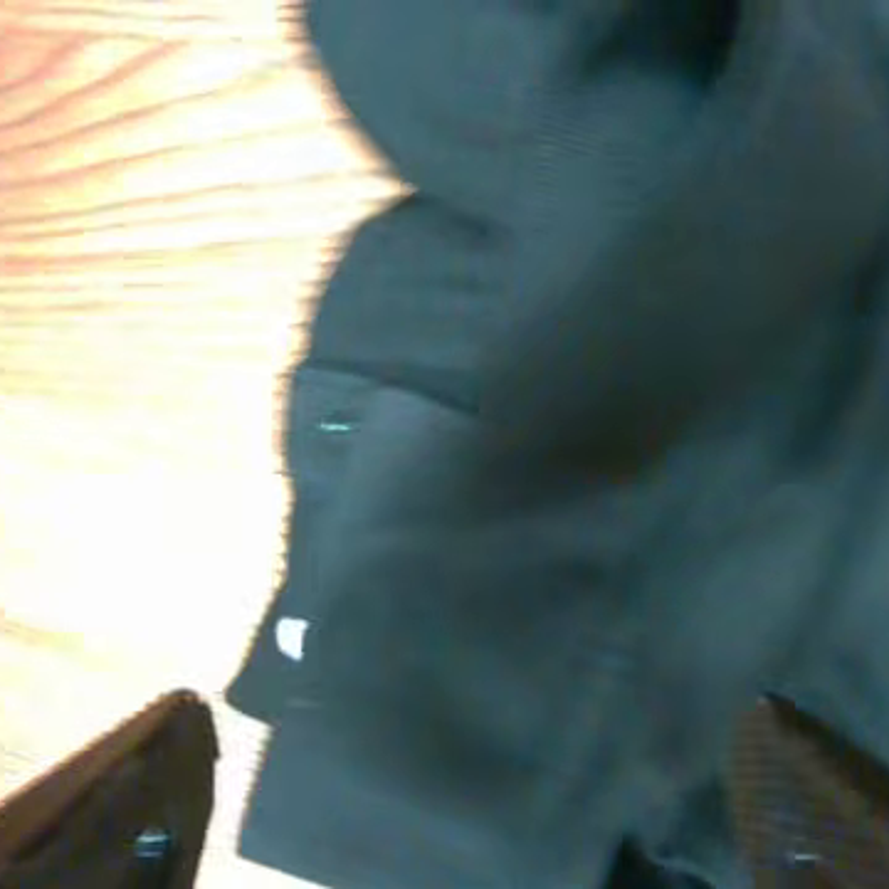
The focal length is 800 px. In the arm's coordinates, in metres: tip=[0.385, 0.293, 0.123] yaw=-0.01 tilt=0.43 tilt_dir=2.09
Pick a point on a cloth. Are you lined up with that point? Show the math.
Cloth: pixel (784, 324)
Going straight down, the gripper lands at: (563, 572)
Error right in the picture ≈ 0.047 m
Error up in the picture ≈ 0.056 m
Picture right, in the arm's axes = (cos(yaw), sin(yaw)) = (cos(-0.01), sin(-0.01)) = (1.000, -0.010)
Picture up, in the arm's axes = (-sin(yaw), cos(yaw)) = (0.010, 1.000)
Move = error right × picture right + error up × picture up = 0.047 × (1.000, -0.010) + 0.056 × (0.010, 1.000) = (0.048, 0.056) m
Goal = tip + move = (0.385, 0.293) + (0.048, 0.056) = (0.433, 0.349) m
Distance to move = √(0.048² + 0.056²) = 0.074 m
Lined up (within 0.02 m)? 0.074 ≥ 0.02, so no
